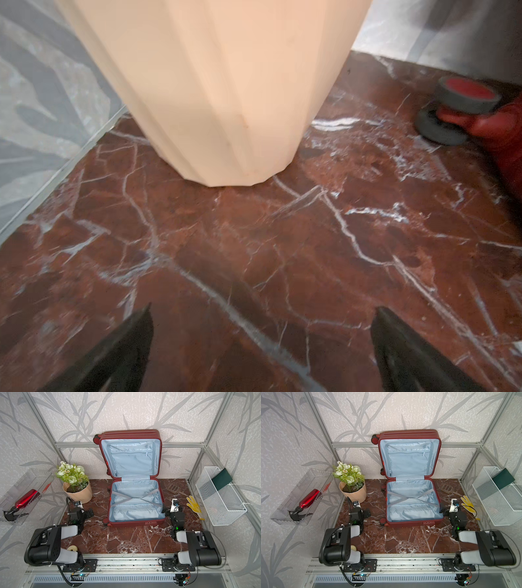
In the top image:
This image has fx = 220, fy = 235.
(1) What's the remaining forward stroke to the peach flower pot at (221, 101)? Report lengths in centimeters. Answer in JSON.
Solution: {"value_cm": 6}
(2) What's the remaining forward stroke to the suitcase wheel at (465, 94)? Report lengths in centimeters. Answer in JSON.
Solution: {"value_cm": 17}
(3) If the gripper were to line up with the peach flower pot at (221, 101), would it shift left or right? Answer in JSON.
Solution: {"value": "left"}
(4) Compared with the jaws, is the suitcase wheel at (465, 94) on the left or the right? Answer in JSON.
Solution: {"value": "right"}
